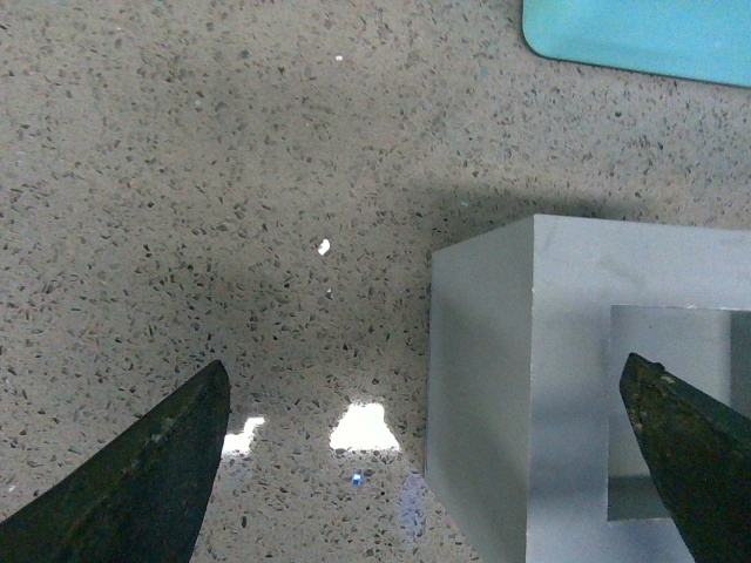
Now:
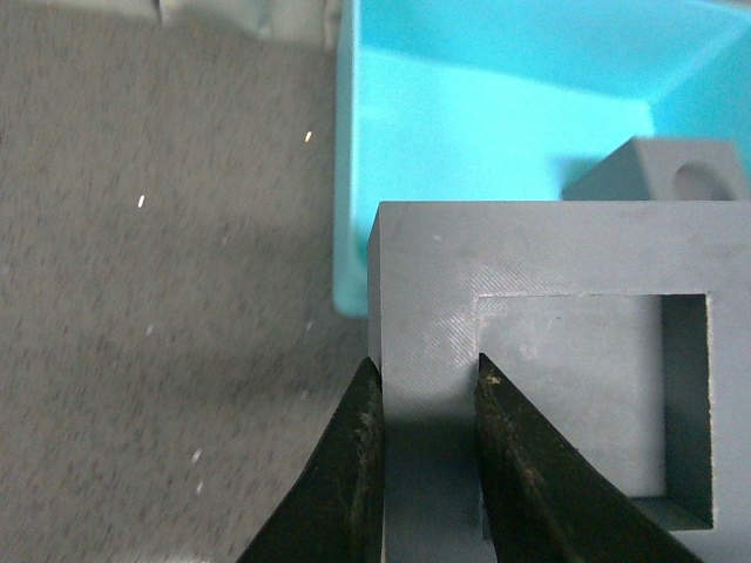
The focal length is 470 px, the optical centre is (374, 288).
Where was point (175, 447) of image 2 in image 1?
[295, 230]
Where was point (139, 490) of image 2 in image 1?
[248, 287]
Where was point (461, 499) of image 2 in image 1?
moved
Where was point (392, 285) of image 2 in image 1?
moved
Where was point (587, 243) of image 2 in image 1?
moved
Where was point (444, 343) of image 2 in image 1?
moved
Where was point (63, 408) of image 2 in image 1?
[131, 162]
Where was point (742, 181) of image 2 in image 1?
out of view
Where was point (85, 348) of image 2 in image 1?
[152, 74]
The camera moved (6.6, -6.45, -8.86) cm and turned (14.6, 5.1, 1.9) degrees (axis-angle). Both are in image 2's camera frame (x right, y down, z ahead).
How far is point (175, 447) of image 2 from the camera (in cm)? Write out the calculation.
In image 1: (295, 230)
Lens distortion: small
Corrected for the turn = (295, 230) rotated by (-14.6, -5.1, -1.9) degrees = (251, 354)
Shift in y = 354 - 447 = -93 px
Pixels from centre = 354 - 288 = 66 px
Depth = (focal length * move down - pixels from centre * move ahead) / shift = (470 * (-6.45) - 66 * (-8.86)) / (-93) = (-3031.5 - (-584.76)) / (-93) = -2446.74 / (-93) = 26.3 cm
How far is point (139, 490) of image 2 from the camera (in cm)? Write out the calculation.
In image 1: (248, 287)
Lens distortion: small
Corrected for the turn = (248, 287) rotated by (-14.6, -5.1, -1.9) degrees = (199, 416)
Shift in y = 416 - 490 = -74 px
Pixels from centre = 416 - 288 = 128 px
Depth = (focal length * move down - pixels from centre * move ahead) / shift = (470 * (-6.45) - 128 * (-8.86)) / (-74) = (-3031.5 - (-1134.08)) / (-74) = -1897.42 / (-74) = 25.6 cm
